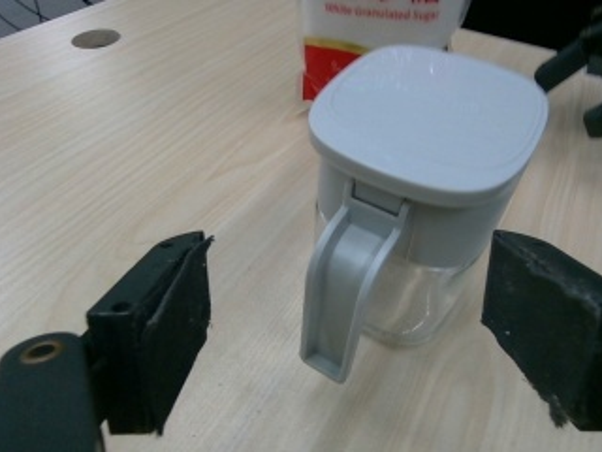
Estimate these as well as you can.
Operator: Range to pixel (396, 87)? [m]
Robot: about 0.151 m
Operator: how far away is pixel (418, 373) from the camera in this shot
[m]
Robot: about 0.195 m
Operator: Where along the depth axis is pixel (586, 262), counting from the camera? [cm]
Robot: about 24.1 cm
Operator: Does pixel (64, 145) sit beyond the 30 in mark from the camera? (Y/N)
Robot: N
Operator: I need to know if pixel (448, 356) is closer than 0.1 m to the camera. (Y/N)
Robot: N
